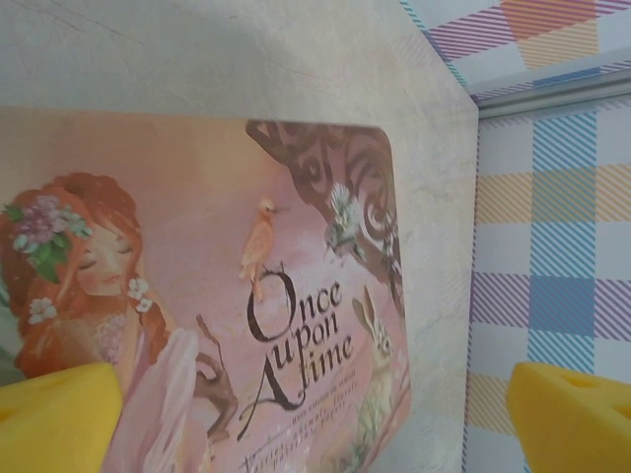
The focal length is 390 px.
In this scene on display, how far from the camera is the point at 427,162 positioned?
1.585 feet

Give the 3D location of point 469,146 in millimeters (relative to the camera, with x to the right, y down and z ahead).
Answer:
(257, -147, 619)

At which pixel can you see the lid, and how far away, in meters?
(187,187), 0.118 meters

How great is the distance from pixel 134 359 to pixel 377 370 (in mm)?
138

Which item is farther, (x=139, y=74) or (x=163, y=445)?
(x=139, y=74)

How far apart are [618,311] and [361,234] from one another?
576mm

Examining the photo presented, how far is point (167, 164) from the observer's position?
0.369 feet

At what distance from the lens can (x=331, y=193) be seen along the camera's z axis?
17.5cm

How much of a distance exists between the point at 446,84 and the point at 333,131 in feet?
1.426

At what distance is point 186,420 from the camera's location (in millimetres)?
118

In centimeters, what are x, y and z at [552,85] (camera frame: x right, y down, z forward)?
(39.3, -24.7, 61.9)

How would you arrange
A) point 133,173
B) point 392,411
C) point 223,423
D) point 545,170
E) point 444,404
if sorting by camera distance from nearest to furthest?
point 133,173 → point 223,423 → point 392,411 → point 444,404 → point 545,170

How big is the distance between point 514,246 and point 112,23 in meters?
0.662

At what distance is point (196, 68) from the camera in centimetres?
22.1

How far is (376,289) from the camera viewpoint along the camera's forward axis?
0.678 feet

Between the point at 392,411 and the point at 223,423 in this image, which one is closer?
the point at 223,423

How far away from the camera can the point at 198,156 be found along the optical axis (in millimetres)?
121

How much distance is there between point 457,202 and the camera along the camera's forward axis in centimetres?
57.6
